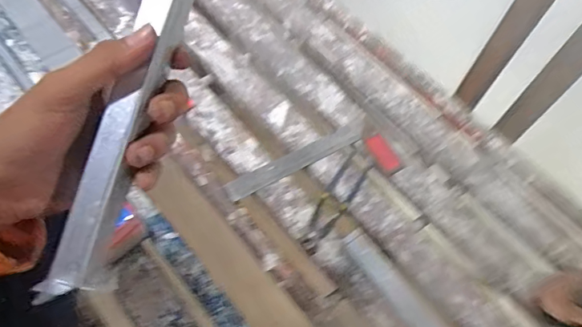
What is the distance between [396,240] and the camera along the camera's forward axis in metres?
0.76

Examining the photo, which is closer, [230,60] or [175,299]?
[175,299]

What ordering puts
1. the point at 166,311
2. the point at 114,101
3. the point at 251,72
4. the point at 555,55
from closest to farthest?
the point at 114,101 → the point at 166,311 → the point at 251,72 → the point at 555,55

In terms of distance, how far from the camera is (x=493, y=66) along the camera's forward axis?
1605 millimetres

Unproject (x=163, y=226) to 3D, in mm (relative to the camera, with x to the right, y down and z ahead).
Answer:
(-212, 104, 752)

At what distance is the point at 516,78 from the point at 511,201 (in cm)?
87.7

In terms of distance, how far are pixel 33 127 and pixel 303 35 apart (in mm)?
787

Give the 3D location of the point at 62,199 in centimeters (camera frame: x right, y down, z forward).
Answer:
(-14.1, 2.3, 28.1)

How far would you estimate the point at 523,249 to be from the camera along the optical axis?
77.5 cm

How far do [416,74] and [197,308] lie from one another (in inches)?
24.49

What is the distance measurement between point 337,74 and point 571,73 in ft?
2.91

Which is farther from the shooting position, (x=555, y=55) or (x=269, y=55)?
(x=555, y=55)

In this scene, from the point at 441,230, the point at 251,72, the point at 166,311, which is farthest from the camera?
the point at 251,72

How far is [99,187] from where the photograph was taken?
260 mm

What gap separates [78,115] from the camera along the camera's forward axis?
0.25 metres

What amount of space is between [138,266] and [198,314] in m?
0.12

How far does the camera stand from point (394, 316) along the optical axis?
706 millimetres

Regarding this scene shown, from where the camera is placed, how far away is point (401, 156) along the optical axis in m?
0.84

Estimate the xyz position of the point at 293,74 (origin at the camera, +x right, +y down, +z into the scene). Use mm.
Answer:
(4, -180, 914)

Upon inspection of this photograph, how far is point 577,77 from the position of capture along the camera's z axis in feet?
4.48

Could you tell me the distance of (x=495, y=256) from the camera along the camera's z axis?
762 millimetres

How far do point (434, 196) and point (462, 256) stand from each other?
11.3 cm

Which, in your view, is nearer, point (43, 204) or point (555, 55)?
point (43, 204)
